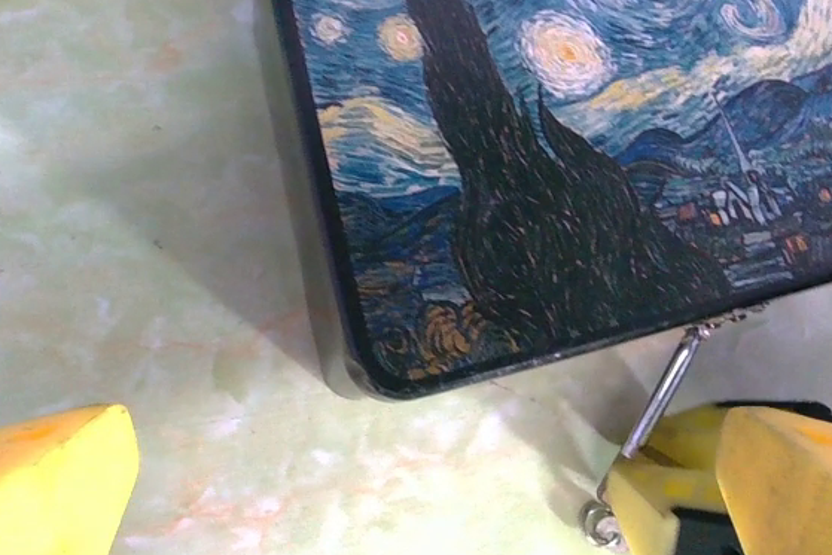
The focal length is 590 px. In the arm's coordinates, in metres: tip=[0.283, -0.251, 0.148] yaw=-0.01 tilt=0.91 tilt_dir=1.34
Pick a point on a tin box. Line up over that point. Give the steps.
Tin box: pixel (538, 158)
Where the gripper would land: (327, 423)
Error right in the image ~ 0.045 m
Error up in the image ~ 0.071 m
Image right, in the arm's axes = (cos(yaw), sin(yaw)) = (cos(-0.01), sin(-0.01)) = (1.000, -0.010)
Image up, in the arm's axes = (-sin(yaw), cos(yaw)) = (0.010, 1.000)
Move = error right * image right + error up * image up = 0.045 * (1.000, -0.010) + 0.071 * (0.010, 1.000) = (0.046, 0.071) m
Goal = tip + move = (0.283, -0.251) + (0.046, 0.071) = (0.329, -0.180) m
Length of the move = sqrt(0.046**2 + 0.071**2) = 0.085 m
Lined up before the move (within 0.02 m)? 0.085 >= 0.02, so no
